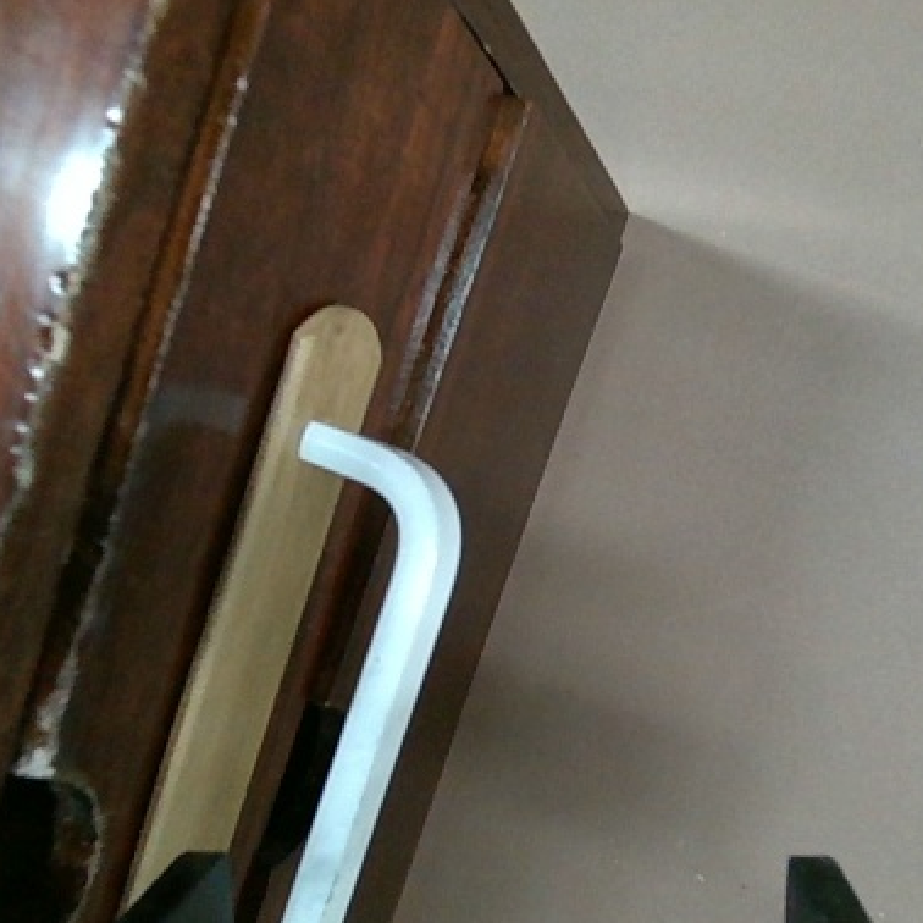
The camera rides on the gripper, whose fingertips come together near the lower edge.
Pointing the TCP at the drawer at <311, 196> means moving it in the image up.
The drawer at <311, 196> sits 0.152m from the camera.
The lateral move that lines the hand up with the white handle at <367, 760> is 0.025m to the left.
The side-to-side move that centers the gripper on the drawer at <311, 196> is 0.031m to the left.
